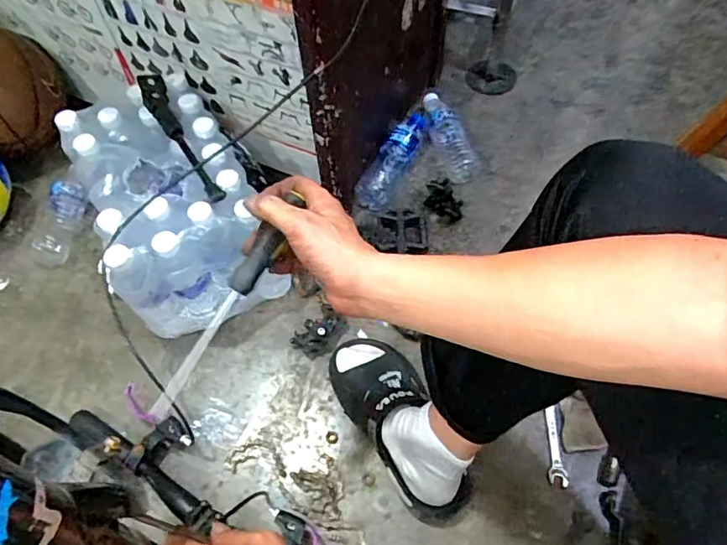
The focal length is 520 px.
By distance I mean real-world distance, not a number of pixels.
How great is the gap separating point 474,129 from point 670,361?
0.846 meters

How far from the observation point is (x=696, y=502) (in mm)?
346

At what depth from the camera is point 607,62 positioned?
1.151m

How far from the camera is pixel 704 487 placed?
1.119 feet

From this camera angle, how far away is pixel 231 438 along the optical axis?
763 mm

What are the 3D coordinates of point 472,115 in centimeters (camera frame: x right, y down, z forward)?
(22.8, -32.9, 108.1)

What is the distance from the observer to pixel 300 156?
0.931m

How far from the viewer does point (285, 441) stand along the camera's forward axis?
0.766 meters

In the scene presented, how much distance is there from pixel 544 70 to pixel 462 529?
3.134ft

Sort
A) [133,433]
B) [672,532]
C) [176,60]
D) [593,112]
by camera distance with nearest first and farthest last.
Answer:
[672,532]
[133,433]
[176,60]
[593,112]

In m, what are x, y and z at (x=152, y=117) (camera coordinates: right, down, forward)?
(-0.328, -0.241, 0.803)

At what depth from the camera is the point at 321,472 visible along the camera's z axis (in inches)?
28.96

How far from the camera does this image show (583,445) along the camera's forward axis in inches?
28.92

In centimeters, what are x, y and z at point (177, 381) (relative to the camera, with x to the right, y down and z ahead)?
(-17.9, 10.5, 49.7)

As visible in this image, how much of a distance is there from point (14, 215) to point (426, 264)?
94.7cm

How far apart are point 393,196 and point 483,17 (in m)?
0.432

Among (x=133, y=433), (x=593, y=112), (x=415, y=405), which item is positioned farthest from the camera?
(x=593, y=112)

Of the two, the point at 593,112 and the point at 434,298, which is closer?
the point at 434,298

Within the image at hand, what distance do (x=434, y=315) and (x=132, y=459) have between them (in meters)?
0.557

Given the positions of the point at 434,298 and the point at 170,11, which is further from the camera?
the point at 170,11

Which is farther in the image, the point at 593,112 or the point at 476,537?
the point at 593,112

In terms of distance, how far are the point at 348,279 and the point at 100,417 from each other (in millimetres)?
577

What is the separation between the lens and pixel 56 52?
1.005m
